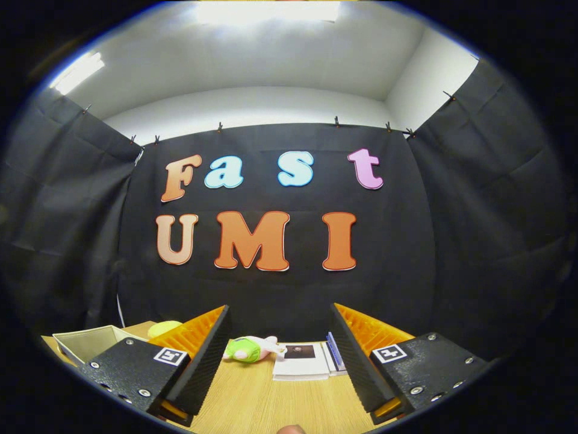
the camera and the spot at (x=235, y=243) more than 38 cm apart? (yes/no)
Yes
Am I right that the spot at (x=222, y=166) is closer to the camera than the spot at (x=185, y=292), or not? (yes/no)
No
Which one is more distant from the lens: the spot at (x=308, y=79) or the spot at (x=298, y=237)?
Measured from the camera, the farther of the spot at (x=308, y=79) and the spot at (x=298, y=237) is the spot at (x=308, y=79).
